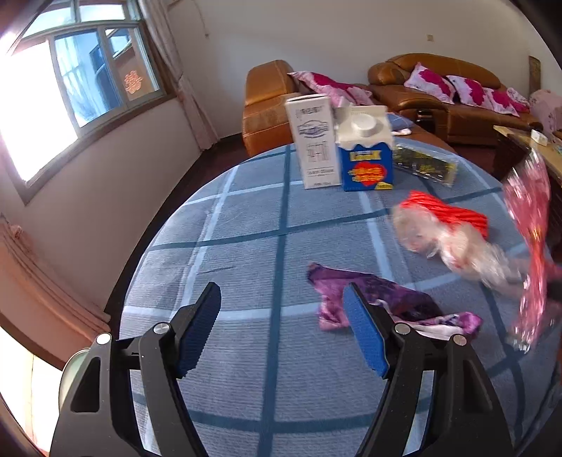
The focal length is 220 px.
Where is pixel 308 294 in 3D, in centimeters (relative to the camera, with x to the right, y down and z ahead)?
(2.5, 5.8, 19.4)

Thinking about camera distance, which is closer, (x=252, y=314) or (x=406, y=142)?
(x=252, y=314)

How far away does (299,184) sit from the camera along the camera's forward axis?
327 millimetres

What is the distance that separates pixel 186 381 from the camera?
144 millimetres

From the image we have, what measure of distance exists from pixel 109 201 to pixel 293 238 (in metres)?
1.381

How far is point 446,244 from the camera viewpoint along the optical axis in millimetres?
151

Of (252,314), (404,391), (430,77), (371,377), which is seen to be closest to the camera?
(404,391)

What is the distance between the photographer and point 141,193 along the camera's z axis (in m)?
1.358

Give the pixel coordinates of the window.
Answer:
(87, 81)

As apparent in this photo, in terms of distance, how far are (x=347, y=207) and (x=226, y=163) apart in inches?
81.18

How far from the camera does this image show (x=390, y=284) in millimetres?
147

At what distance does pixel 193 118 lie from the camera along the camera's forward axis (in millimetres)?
1991

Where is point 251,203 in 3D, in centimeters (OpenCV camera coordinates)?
(-4.4, -4.2, 31.7)

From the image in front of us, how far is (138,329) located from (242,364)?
0.445 ft

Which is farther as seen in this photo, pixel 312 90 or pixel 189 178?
pixel 189 178

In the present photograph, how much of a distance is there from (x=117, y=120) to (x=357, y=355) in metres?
1.799

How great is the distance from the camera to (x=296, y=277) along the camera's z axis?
20.9 centimetres

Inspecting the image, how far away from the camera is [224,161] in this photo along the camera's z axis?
7.098ft
